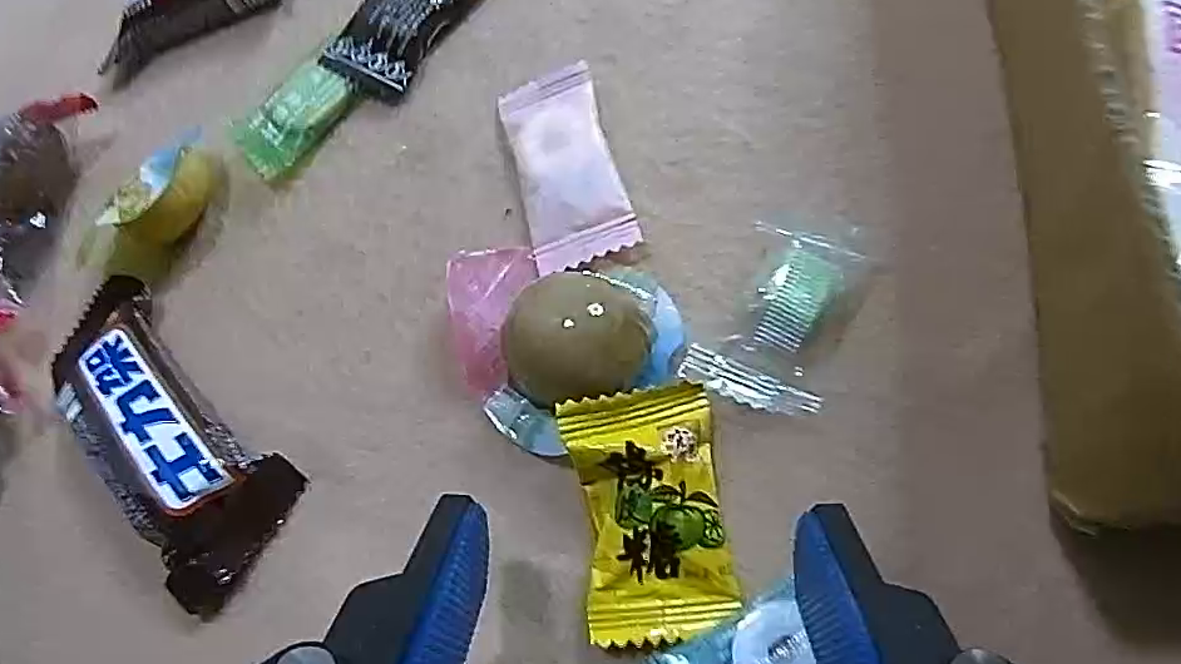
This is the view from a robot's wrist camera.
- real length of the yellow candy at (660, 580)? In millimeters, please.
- About 45 mm
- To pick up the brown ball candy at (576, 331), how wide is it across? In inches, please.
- About 1.1 in
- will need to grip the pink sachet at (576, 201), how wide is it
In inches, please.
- About 0.8 in
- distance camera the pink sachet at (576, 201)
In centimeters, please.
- About 15.7 cm
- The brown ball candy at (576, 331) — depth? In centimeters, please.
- About 14.0 cm
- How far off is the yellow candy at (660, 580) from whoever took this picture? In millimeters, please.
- About 131 mm
